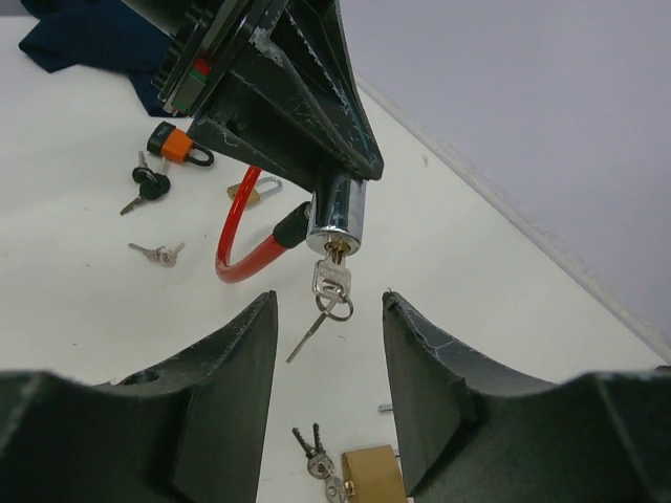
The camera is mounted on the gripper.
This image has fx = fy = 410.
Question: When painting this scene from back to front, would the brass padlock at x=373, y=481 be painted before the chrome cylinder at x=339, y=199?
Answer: yes

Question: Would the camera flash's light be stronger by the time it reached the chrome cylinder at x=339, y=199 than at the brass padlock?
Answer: yes

